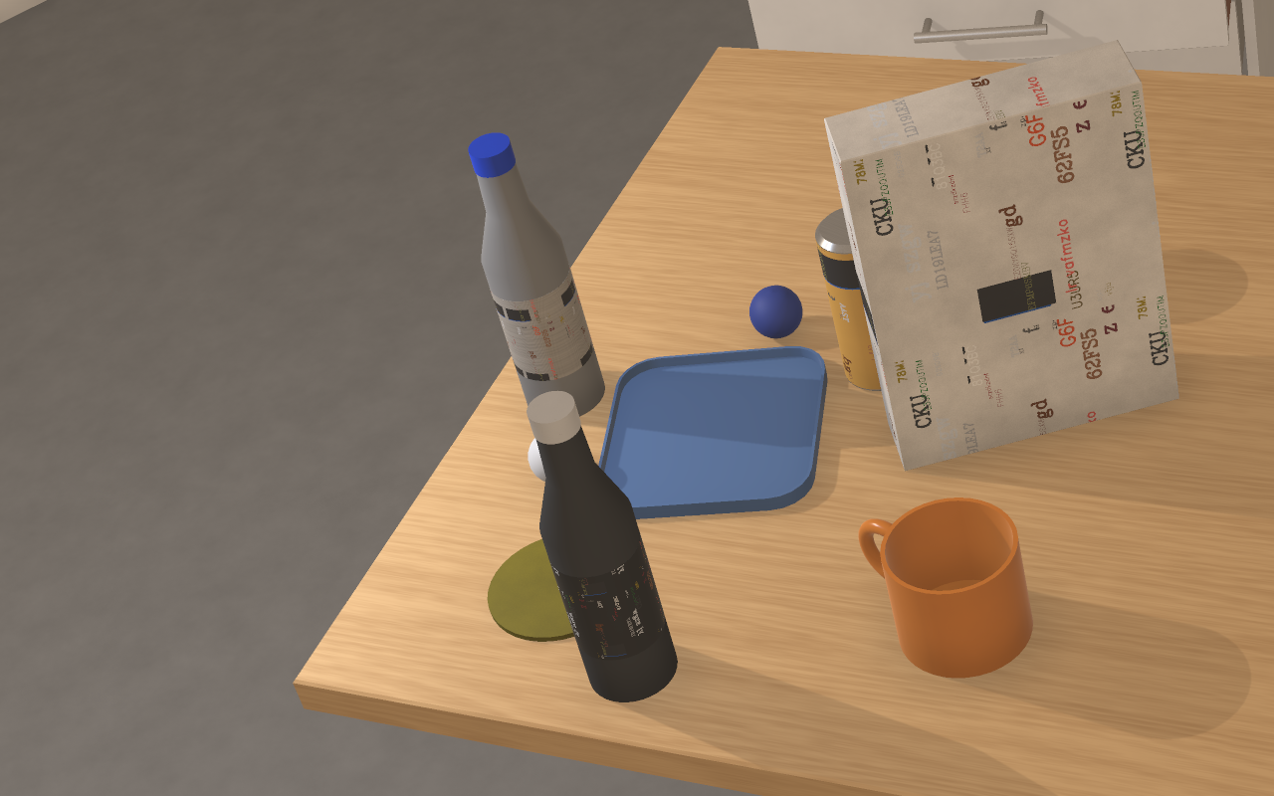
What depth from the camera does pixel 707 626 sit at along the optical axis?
1.769 metres

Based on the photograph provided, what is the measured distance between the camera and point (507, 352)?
316.0 cm

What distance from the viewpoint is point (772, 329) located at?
1.965m

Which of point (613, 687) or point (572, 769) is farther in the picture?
point (572, 769)

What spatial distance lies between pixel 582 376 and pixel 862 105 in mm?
403

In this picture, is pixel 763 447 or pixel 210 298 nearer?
pixel 763 447

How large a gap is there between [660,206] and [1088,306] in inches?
18.85

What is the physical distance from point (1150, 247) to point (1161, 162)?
0.314 meters

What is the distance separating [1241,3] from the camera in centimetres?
284.1

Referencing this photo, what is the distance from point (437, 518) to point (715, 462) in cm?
20.5

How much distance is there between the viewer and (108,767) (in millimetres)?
2766

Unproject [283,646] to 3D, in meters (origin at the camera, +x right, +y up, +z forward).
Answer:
(-0.380, -0.267, 2.851)

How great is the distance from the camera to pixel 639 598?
1.684 m

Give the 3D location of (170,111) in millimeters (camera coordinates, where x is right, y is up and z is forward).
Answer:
(-661, 406, 3761)

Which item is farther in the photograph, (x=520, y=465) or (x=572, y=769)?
(x=572, y=769)

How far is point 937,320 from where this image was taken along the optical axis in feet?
5.791

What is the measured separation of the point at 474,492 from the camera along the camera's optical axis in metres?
1.928
